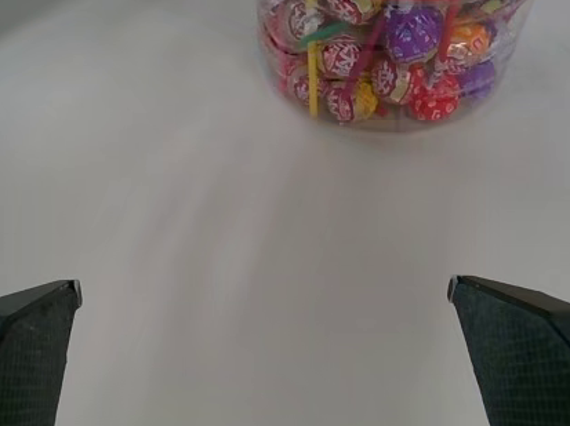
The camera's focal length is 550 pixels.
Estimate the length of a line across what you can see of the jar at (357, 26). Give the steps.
True size ≈ 13.0 cm
Edge pixels: (258, 26), (522, 26)
Size in the image = 522 - 258 = 264 px
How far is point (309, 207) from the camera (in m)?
0.26
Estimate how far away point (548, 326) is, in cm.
7.3
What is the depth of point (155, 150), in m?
0.28
